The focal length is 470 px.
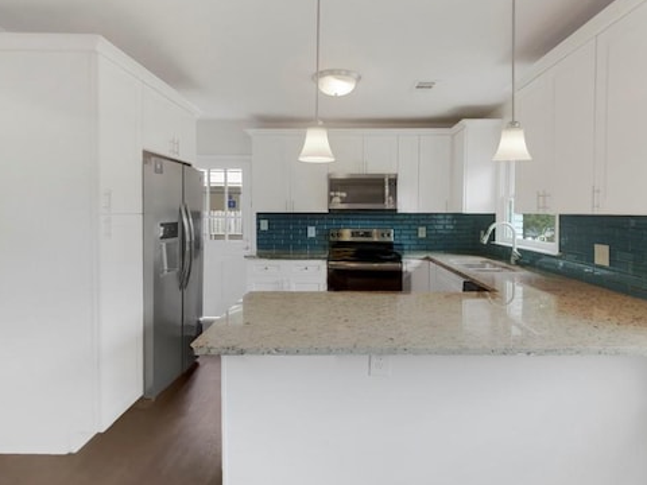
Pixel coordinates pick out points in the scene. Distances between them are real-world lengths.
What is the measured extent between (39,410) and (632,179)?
10.2ft

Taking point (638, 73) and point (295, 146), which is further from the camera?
point (295, 146)

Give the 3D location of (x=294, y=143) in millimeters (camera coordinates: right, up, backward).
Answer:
(-300, 1025, -4937)

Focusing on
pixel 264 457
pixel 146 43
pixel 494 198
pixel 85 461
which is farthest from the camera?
pixel 494 198

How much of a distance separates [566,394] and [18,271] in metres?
2.74

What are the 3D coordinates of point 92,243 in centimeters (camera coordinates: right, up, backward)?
(-126, -1, -258)

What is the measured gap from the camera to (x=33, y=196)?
2.56 m

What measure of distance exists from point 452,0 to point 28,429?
3165 millimetres

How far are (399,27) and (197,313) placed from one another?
2717 millimetres

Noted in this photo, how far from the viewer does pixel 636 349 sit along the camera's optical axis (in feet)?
4.84

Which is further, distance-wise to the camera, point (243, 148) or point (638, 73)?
point (243, 148)

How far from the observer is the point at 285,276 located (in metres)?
4.60

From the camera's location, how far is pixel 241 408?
5.95 ft

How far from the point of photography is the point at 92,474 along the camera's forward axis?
2.31 metres

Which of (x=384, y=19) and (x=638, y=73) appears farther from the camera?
(x=384, y=19)

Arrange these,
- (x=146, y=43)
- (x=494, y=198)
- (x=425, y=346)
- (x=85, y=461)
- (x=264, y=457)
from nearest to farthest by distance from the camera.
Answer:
1. (x=425, y=346)
2. (x=264, y=457)
3. (x=85, y=461)
4. (x=146, y=43)
5. (x=494, y=198)

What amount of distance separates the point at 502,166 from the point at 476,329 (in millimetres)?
3137

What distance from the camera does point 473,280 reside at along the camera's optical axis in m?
3.06

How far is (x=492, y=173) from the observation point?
452 cm

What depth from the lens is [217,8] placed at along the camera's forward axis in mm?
2502

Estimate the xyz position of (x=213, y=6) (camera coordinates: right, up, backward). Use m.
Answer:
(-0.56, 1.21, -2.47)

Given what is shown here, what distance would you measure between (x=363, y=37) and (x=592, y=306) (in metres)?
1.94

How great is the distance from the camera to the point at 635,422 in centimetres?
177
